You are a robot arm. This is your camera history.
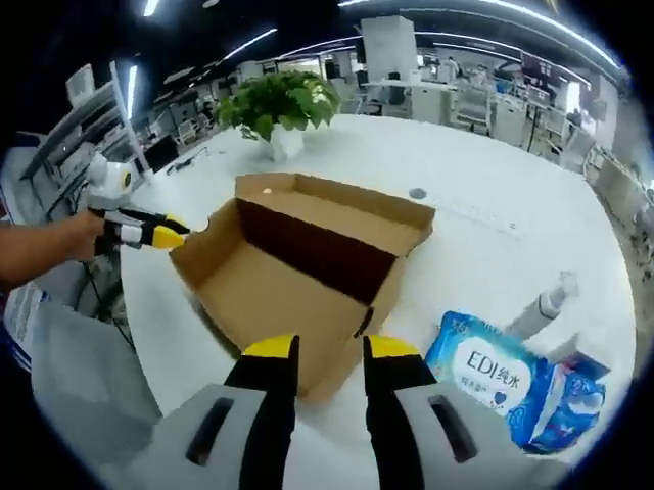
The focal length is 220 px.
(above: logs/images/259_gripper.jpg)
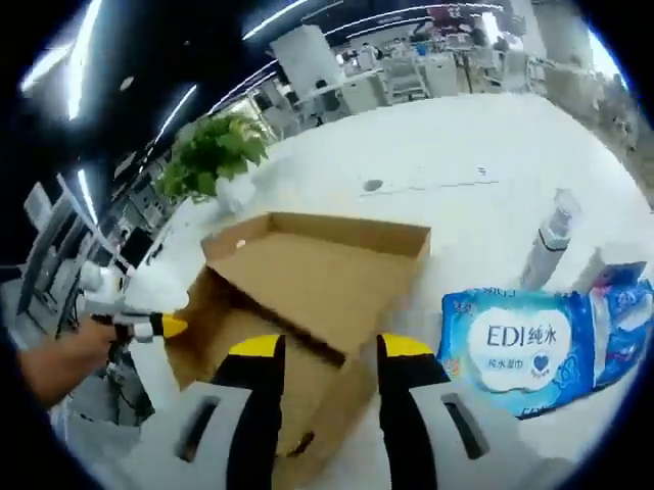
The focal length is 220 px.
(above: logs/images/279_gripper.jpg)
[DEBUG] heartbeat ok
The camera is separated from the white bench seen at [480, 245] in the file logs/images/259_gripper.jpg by 28.8 cm.
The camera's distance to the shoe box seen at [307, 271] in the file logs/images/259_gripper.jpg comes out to 31.5 cm.
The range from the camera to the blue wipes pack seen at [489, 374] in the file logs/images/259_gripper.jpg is 13.5 cm.
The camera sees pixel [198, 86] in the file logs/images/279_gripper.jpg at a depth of 358.8 cm.
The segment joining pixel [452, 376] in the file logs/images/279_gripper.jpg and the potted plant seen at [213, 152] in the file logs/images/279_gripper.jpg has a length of 65.9 cm.
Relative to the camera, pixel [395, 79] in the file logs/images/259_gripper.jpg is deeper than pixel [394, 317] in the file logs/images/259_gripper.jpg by 334.5 cm.
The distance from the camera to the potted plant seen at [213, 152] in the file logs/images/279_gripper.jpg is 49.6 cm.
